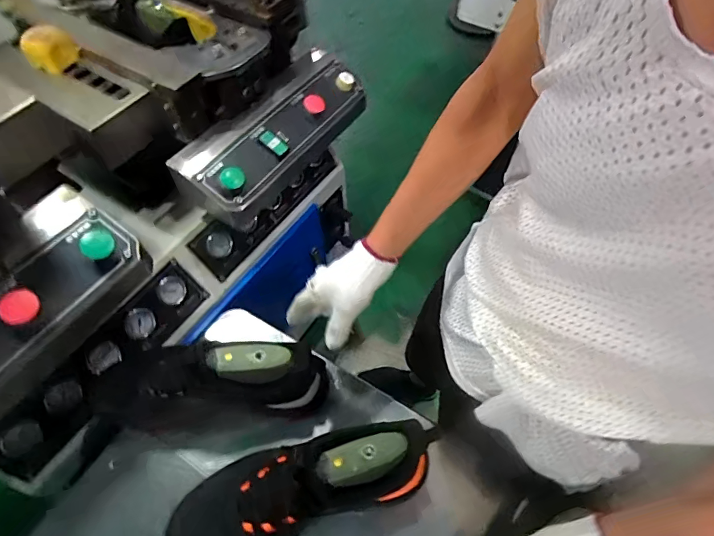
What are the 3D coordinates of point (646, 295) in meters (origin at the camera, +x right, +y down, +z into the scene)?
(0.175, 0.016, 0.257)

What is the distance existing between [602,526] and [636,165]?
36.6cm

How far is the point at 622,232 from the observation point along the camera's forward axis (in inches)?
10.28

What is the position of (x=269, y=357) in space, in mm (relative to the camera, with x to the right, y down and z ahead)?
(-117, 121, 571)

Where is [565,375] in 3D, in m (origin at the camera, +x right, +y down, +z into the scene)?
(0.187, 0.096, 0.380)

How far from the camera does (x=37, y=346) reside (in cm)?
50.8

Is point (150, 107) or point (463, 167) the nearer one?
point (463, 167)

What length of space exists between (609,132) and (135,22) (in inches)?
31.94

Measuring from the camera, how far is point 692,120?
18.4 cm

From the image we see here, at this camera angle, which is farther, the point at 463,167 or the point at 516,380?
the point at 463,167

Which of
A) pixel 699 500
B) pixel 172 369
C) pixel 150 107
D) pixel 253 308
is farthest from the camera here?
pixel 253 308

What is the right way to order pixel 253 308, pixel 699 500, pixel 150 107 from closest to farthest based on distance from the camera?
pixel 699 500 → pixel 150 107 → pixel 253 308

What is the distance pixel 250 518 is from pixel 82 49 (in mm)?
778

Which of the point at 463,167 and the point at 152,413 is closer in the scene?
the point at 463,167

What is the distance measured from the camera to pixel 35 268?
1.713 feet

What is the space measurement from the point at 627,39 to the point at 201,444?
683mm

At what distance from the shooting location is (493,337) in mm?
432

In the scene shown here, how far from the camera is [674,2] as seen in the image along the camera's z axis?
0.589ft

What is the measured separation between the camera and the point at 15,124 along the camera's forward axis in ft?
1.817

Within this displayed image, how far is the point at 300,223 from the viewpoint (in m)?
1.010

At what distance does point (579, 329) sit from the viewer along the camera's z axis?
1.058 feet

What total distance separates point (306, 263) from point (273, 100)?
0.439 metres

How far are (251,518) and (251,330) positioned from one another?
0.325m
